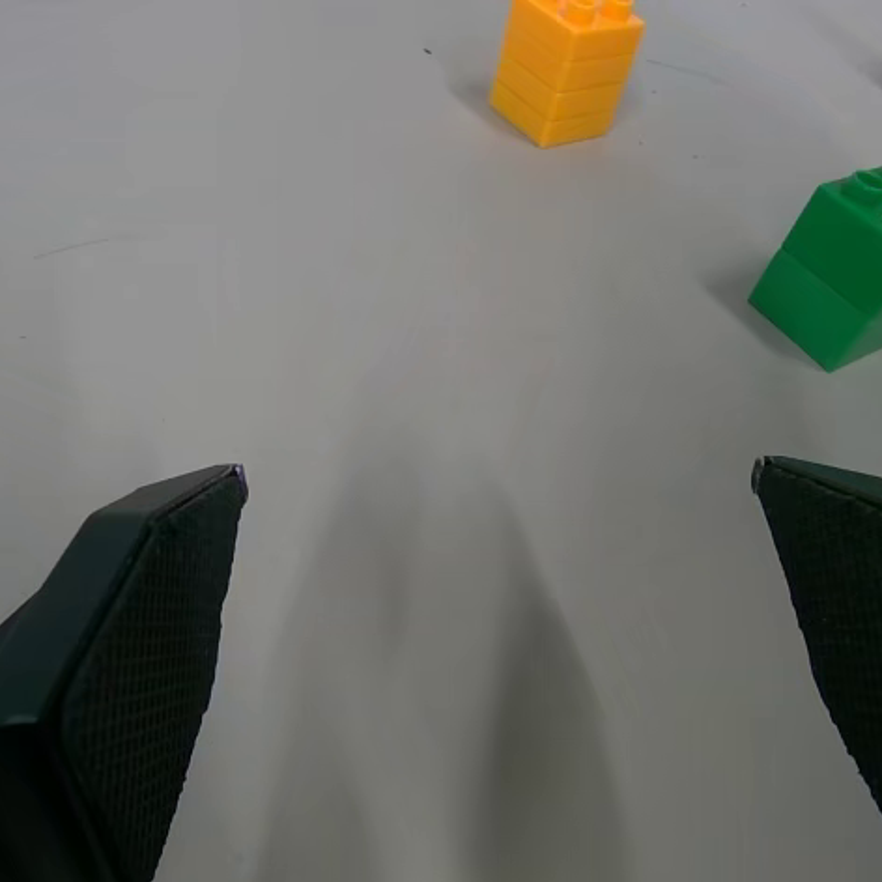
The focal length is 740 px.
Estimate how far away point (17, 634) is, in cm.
6.1
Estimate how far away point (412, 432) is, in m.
0.158
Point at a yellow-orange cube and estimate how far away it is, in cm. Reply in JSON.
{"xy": [565, 70], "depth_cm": 22.0}
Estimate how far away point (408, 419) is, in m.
0.160
